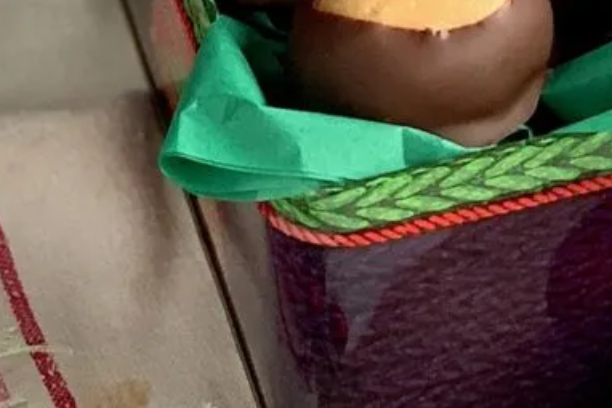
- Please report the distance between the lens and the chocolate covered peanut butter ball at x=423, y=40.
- about 0.414 meters
